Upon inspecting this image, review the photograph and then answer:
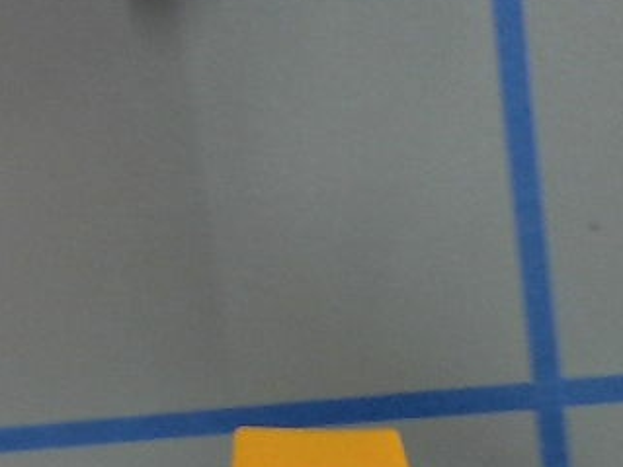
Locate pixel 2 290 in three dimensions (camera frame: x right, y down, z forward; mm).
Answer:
(-114, 21, 329)

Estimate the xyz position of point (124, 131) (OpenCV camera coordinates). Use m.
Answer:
(-0.067, -0.036, 0.320)

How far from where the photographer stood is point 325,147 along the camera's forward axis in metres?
0.32

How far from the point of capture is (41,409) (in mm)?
334

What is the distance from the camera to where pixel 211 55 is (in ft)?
1.03

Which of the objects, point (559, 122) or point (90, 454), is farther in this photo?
point (90, 454)

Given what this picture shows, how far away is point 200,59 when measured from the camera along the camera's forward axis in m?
0.32

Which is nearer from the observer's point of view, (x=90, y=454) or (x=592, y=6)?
(x=592, y=6)

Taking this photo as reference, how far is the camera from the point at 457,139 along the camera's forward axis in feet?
1.03

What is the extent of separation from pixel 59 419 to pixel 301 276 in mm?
106

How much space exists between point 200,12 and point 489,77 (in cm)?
10.3

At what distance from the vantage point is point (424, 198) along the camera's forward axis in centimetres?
31.8

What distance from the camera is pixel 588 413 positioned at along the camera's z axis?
0.33 metres

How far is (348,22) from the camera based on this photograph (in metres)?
0.31

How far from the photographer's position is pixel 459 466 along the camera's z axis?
330mm

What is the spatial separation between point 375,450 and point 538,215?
17.1 centimetres

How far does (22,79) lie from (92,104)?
2.7 cm

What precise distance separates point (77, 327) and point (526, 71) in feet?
0.60

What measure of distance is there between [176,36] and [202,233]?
71 mm

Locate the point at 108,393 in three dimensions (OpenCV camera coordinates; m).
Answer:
(-0.075, 0.059, 0.332)
